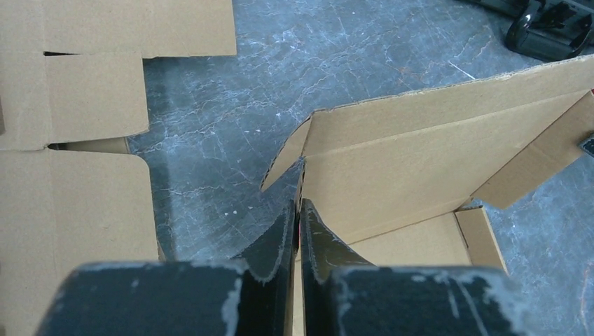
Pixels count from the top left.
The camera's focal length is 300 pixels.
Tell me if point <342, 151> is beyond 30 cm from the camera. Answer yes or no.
No

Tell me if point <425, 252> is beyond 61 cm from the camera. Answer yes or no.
No

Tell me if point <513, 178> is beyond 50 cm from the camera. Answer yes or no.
No

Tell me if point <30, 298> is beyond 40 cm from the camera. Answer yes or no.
No

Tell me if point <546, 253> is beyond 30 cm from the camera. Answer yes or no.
Yes

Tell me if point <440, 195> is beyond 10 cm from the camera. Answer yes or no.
Yes

